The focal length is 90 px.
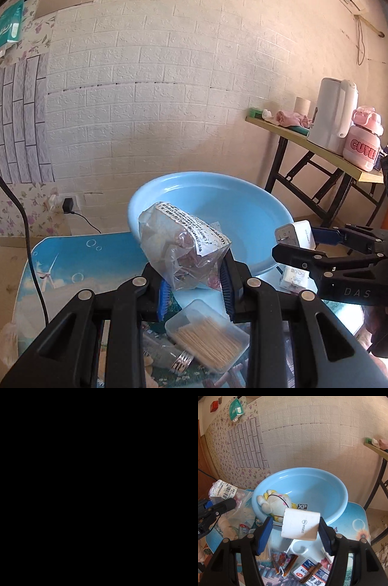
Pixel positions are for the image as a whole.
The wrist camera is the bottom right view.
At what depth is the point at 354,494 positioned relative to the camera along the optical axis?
726 millimetres

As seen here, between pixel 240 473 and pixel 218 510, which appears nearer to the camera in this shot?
pixel 218 510

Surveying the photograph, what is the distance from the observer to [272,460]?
33.67 inches

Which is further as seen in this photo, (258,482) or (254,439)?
(258,482)

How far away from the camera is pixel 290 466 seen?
0.82 metres

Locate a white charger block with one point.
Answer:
(301, 526)

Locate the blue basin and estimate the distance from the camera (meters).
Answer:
[319, 489], 0.309 meters

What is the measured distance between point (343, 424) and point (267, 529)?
0.72 metres

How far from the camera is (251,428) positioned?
0.68 metres

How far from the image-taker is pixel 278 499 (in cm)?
24.2

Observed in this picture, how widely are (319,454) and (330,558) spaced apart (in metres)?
0.69

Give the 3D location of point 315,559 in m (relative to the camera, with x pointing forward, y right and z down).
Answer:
(0.159, 0.051, 0.159)

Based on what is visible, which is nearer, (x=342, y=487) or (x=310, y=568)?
(x=310, y=568)

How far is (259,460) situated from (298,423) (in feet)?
1.90

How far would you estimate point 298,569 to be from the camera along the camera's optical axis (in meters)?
0.12

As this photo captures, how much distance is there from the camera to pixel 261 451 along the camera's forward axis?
0.83 metres

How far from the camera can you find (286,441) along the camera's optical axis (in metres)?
0.68

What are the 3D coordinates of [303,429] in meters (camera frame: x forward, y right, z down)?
(0.569, 0.077, -0.473)

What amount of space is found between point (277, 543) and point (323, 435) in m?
0.70
